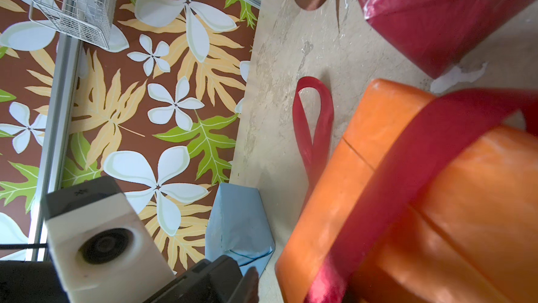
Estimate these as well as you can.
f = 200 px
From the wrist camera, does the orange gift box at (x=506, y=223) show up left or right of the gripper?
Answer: right
